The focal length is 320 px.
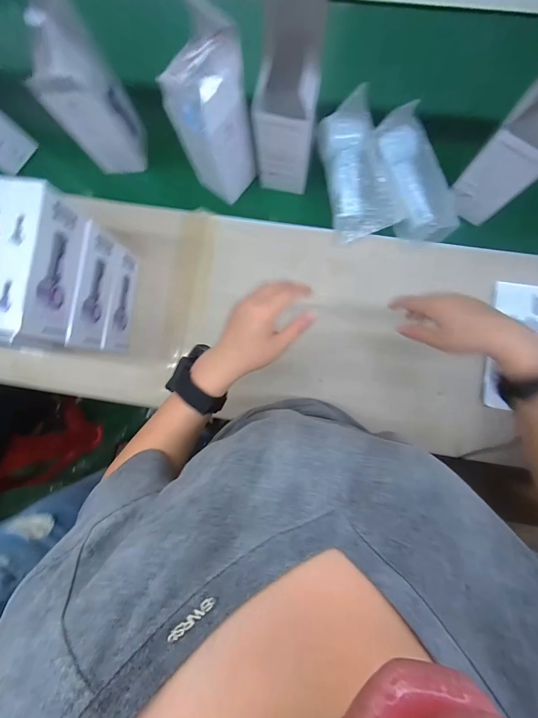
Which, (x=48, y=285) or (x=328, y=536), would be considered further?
(x=48, y=285)

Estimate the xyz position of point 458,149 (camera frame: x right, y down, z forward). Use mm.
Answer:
(267, -295, 447)

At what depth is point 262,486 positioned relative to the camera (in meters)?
0.200

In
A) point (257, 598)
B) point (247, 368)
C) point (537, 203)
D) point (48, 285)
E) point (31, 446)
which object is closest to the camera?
point (257, 598)

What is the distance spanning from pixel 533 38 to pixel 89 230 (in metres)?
0.566

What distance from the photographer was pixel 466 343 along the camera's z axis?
336mm

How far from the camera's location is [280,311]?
1.059ft

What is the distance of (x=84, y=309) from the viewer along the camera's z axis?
1.383ft

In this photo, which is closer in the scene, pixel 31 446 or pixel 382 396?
pixel 382 396

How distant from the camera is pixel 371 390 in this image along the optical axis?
512 millimetres

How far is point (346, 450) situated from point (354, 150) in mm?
468

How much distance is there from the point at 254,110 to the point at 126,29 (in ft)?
0.975

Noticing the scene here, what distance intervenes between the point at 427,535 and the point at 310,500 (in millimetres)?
73

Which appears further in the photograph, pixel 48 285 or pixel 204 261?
pixel 204 261

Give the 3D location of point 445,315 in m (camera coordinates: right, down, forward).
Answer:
(0.199, -0.049, 0.358)

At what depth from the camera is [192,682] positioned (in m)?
0.135

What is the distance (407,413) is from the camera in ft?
1.636

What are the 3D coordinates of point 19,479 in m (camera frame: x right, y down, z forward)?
(-0.846, 0.408, 1.078)

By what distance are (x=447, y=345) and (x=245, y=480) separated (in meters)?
0.276

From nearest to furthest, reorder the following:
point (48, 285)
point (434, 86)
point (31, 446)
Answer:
point (48, 285), point (434, 86), point (31, 446)

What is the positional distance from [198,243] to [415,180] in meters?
0.361

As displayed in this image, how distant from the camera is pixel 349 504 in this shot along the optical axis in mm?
202

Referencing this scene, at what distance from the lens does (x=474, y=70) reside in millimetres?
404
